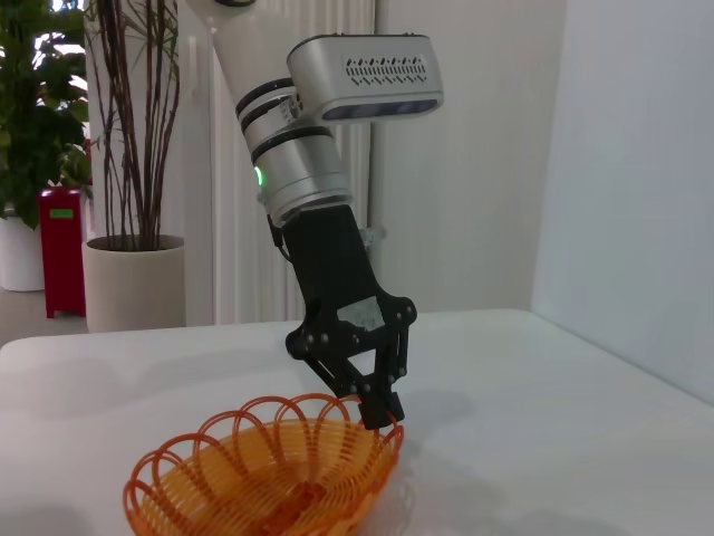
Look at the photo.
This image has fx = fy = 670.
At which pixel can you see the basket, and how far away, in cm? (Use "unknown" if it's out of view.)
(268, 476), 40.8 centimeters
